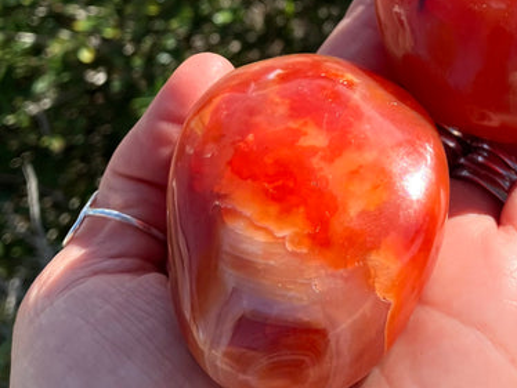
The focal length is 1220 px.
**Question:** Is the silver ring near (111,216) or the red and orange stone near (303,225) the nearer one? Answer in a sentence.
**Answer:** I'd say the red and orange stone.

